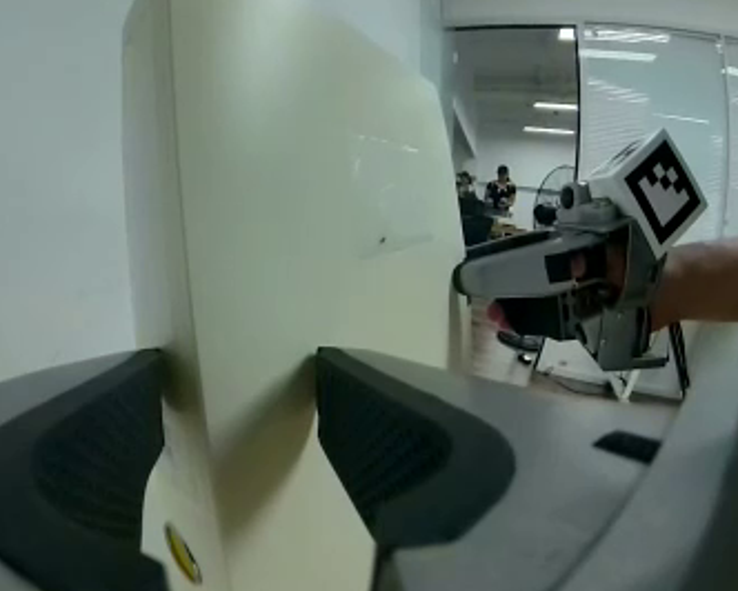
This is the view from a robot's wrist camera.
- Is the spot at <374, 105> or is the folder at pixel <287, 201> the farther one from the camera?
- My answer is the spot at <374, 105>.
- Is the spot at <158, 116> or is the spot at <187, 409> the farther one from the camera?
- My answer is the spot at <187, 409>.
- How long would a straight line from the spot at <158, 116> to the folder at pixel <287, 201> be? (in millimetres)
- They're about 48 millimetres apart.
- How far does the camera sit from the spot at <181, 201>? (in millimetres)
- It's roughly 75 millimetres from the lens.
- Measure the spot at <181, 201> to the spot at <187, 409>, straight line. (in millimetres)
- Estimated: 62 millimetres.
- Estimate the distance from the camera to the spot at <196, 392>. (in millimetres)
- Looks like 88 millimetres.
